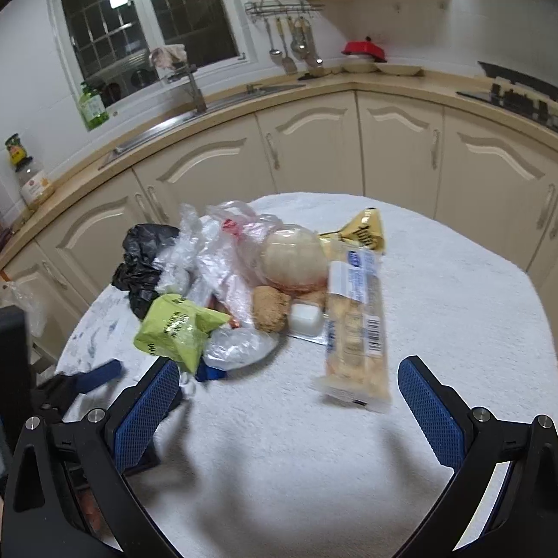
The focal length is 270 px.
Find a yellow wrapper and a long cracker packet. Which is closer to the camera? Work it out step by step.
Yellow wrapper: pixel (363, 232), depth ≈ 24.9 cm
Long cracker packet: pixel (355, 326), depth ≈ 17.8 cm
Comparison: 17.8 < 24.9
Closer: long cracker packet
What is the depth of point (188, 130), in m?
0.659
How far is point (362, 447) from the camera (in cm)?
14.7
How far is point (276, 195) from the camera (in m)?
0.370
